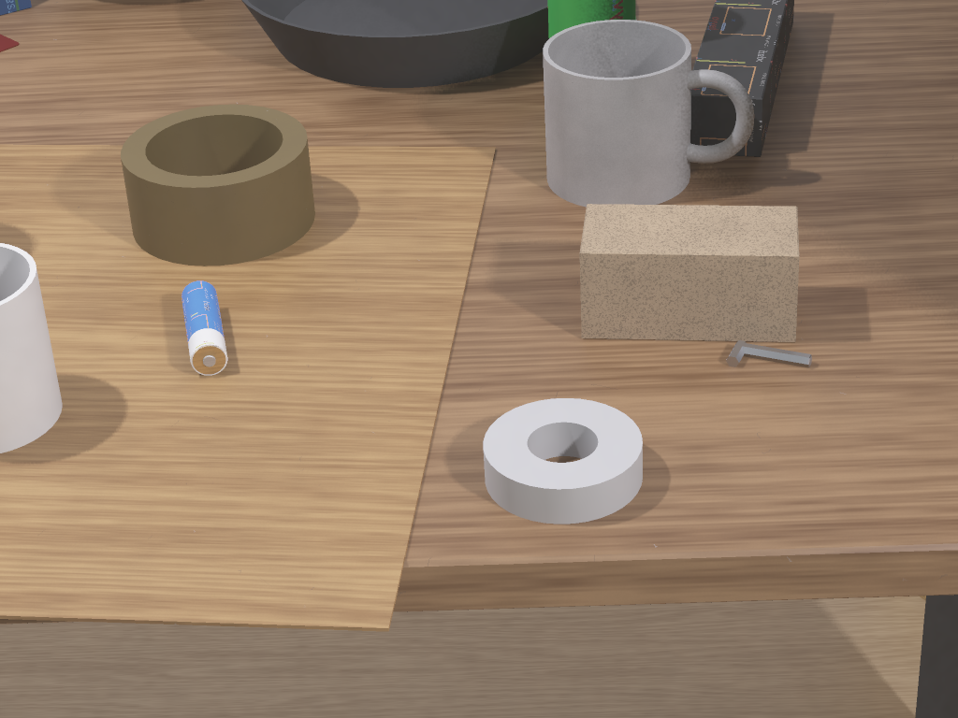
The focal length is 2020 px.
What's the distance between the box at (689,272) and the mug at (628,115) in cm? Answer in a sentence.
In the real scene, the box at (689,272) and the mug at (628,115) are separated by 14.5cm, point to point.

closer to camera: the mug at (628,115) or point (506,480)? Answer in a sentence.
Measured from the camera, the closer of the mug at (628,115) and point (506,480) is point (506,480).

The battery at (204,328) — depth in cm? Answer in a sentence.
From where the picture was taken, the battery at (204,328) is about 100.6cm away.

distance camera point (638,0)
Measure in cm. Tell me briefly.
Point (638,0) sits 138.6cm from the camera.

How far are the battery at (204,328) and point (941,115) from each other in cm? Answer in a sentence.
As the crow flies, the battery at (204,328) to point (941,115) is 48.2cm.

